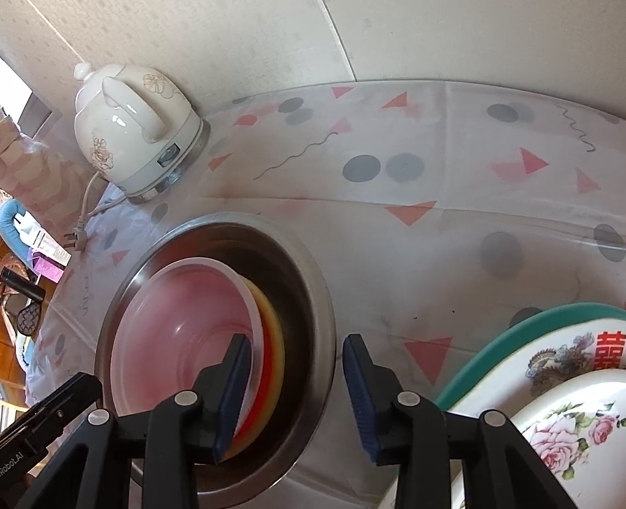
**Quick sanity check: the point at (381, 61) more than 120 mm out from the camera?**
Yep.

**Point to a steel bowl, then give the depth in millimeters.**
(308, 292), 135 mm

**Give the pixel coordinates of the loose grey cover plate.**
No loose grey cover plate in view.

